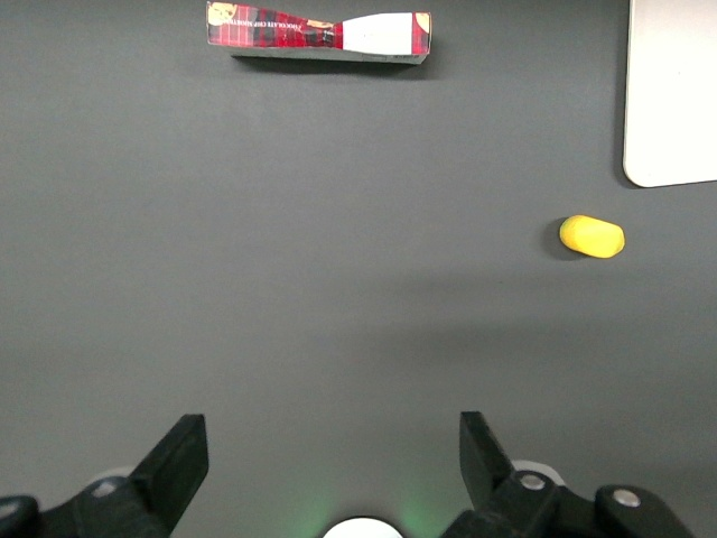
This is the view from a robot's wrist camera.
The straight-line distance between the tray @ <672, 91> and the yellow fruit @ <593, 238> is 210 mm.
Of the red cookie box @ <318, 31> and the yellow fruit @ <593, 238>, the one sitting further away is the yellow fruit.
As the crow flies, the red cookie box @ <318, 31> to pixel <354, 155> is 155 mm.
